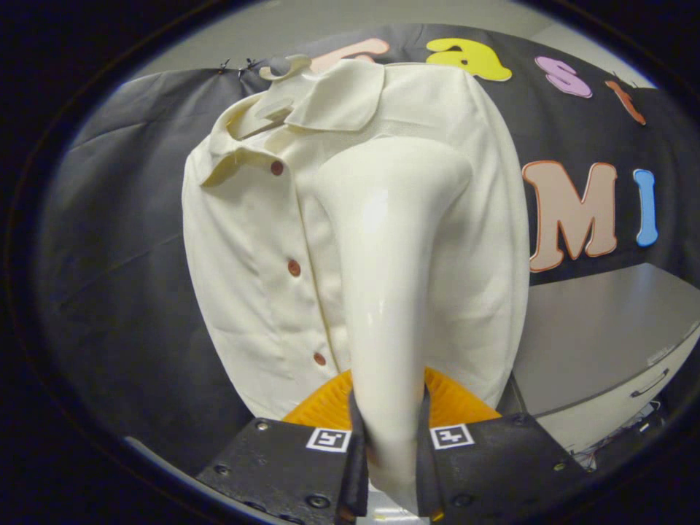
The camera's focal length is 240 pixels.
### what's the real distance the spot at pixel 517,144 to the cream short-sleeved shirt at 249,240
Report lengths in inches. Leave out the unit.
22.8

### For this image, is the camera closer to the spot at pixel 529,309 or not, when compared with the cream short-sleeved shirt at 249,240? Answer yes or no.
no

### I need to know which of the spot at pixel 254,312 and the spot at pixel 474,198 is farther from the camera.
spot at pixel 254,312

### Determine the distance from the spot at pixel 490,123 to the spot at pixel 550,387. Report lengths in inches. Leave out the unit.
11.9

